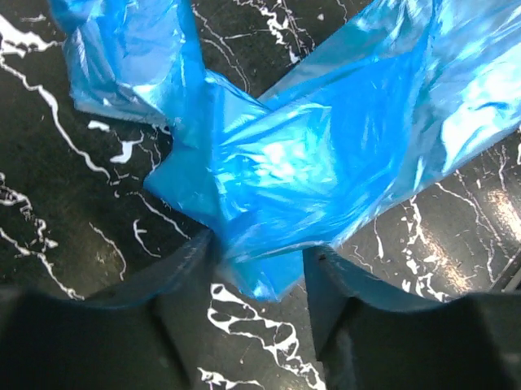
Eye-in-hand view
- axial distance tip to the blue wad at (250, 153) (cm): 1.0
